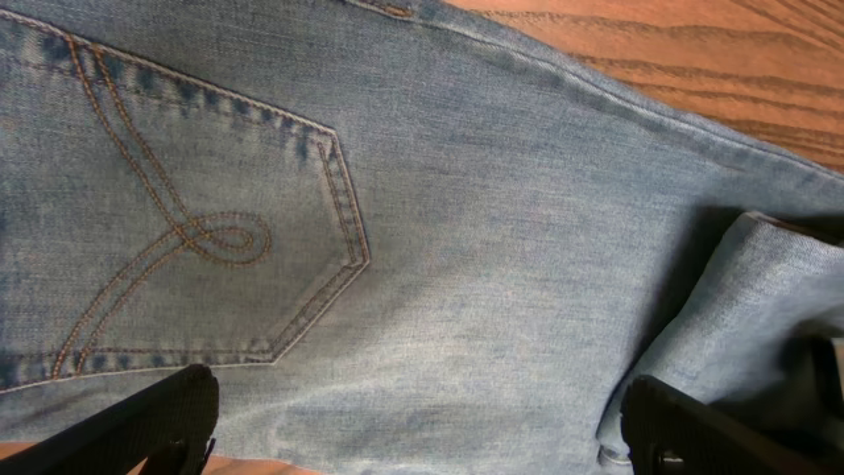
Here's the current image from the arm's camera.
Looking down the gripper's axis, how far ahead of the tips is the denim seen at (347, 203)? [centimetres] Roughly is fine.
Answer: about 11 centimetres
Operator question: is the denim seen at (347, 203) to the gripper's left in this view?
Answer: yes
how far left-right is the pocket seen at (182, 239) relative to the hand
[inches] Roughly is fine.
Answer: left: 4 inches
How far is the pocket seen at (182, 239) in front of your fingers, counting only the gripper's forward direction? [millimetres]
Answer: about 95 millimetres
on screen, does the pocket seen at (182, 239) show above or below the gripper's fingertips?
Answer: above
